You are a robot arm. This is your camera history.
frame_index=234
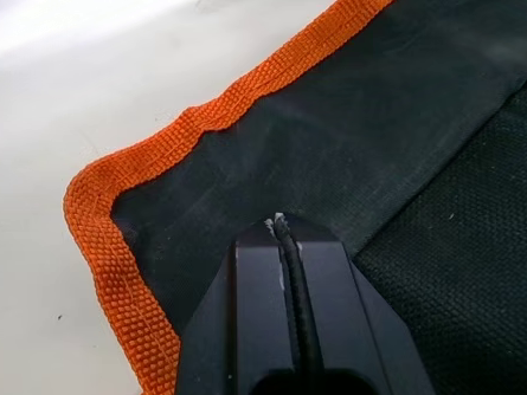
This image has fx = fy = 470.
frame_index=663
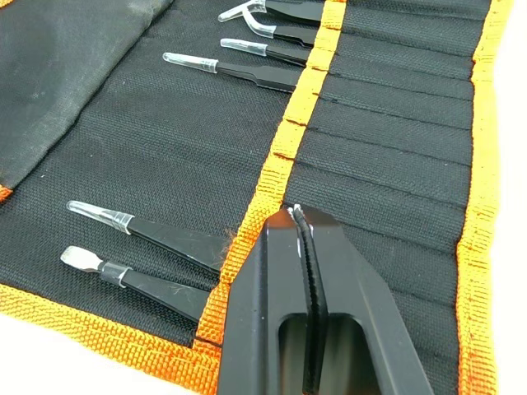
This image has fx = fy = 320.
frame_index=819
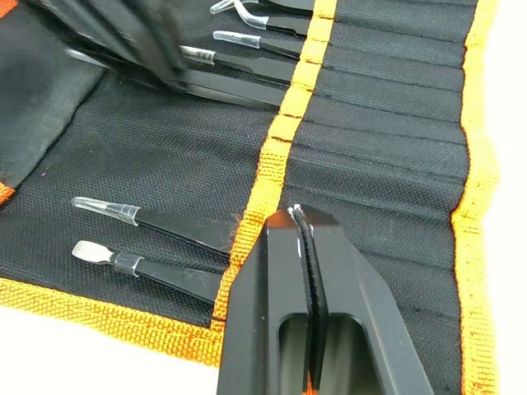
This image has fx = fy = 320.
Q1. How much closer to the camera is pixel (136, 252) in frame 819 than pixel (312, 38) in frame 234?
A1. 26 millimeters

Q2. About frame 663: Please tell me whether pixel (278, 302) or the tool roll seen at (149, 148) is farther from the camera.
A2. The tool roll seen at (149, 148)

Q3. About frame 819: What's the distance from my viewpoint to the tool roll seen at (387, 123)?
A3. Approximately 128 millimeters

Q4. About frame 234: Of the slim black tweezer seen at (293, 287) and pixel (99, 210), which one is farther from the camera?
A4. Pixel (99, 210)

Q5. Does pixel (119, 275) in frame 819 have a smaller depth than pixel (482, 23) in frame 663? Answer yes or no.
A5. Yes

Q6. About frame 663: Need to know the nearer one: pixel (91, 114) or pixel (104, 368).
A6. Pixel (104, 368)

